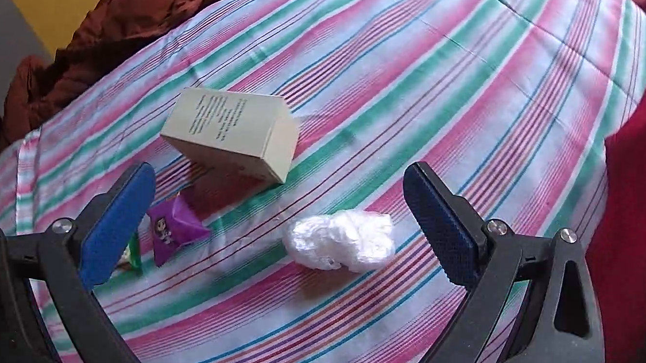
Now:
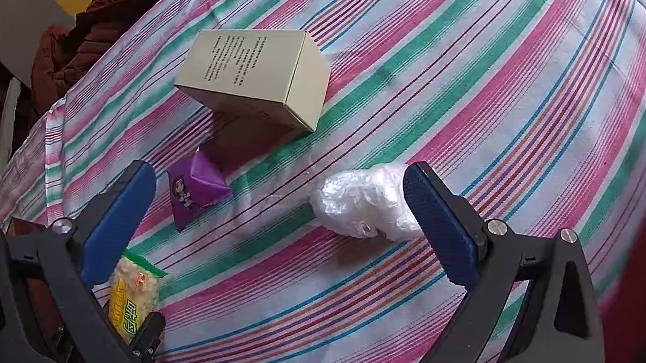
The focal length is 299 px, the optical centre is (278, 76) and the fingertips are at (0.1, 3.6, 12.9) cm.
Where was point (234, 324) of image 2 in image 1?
[211, 352]
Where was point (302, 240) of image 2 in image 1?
[272, 276]
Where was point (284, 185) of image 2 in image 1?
[255, 229]
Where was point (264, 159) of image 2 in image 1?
[238, 206]
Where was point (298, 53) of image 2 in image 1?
[274, 116]
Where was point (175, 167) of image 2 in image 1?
[156, 209]
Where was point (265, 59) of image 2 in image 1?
[246, 119]
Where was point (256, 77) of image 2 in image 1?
[237, 134]
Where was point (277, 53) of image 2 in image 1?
[256, 115]
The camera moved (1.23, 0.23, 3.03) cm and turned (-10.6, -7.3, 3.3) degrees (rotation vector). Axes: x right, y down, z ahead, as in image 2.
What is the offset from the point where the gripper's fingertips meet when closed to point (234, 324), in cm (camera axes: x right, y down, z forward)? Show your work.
In image 1: (211, 352)
Lens distortion: too large to triangulate
Estimated depth ≈ 15.1 cm
Right of the camera ≈ -3.0 cm
Down from the camera ≈ 17.2 cm
From the fingertips = (right, down, depth) - fingertips = (-3.0, 17.2, 15.1) - (0.1, 3.6, 12.9) = (-3.1, 13.6, 2.2) cm
Is that point where the fingertips would close? no
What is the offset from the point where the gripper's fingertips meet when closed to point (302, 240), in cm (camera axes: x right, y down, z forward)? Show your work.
In image 1: (272, 276)
Lens distortion: too large to triangulate
Estimated depth ≈ 16.9 cm
Right of the camera ≈ 1.5 cm
Down from the camera ≈ 10.5 cm
From the fingertips = (right, down, depth) - fingertips = (1.5, 10.5, 16.9) - (0.1, 3.6, 12.9) = (1.4, 6.9, 4.0) cm
Is that point where the fingertips would close? no
